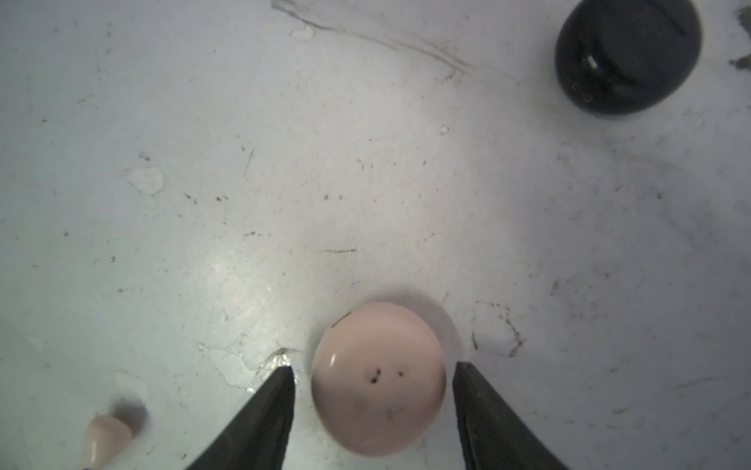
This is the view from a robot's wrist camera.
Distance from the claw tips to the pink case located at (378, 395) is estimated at 0.6 cm.
